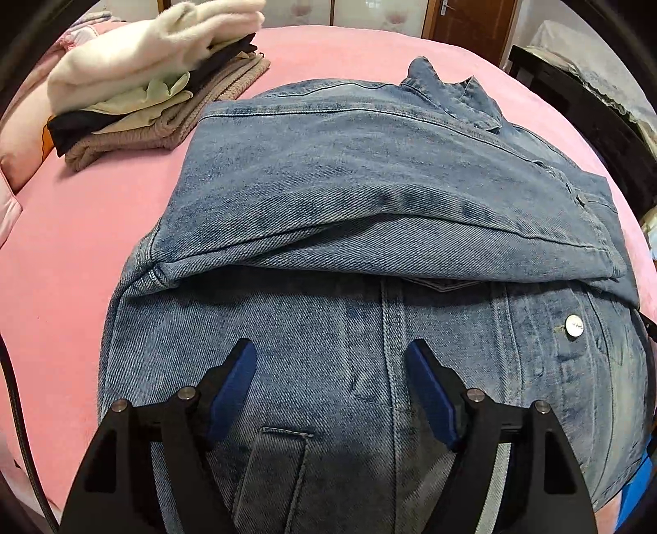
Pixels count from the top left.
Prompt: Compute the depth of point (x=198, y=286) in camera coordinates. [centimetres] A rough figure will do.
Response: 11 centimetres.

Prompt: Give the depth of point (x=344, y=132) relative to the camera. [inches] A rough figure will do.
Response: 7 inches.

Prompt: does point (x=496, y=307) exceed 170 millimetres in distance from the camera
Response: No.

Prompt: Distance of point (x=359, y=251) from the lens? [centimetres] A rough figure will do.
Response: 11 centimetres.

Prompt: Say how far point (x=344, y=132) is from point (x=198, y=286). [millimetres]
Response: 148 millimetres.

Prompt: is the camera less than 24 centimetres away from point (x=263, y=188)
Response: Yes.

